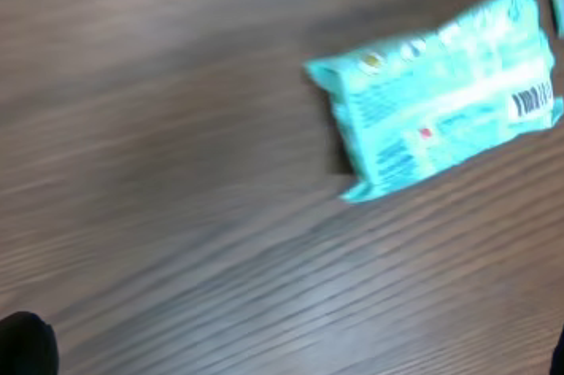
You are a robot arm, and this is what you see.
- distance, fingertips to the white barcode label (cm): 20.5
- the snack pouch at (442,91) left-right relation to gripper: right
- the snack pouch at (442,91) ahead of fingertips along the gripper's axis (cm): 16.1
